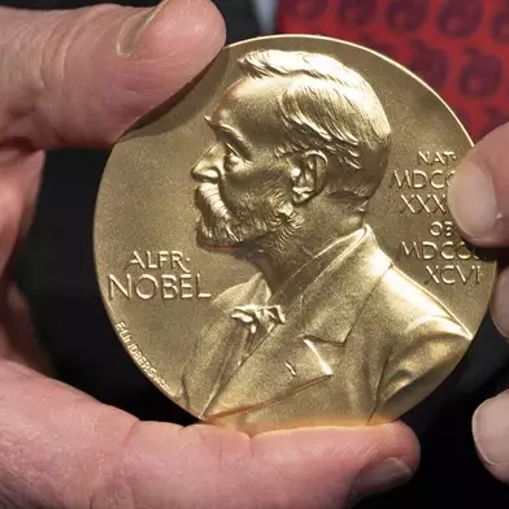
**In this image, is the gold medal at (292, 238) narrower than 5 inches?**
yep

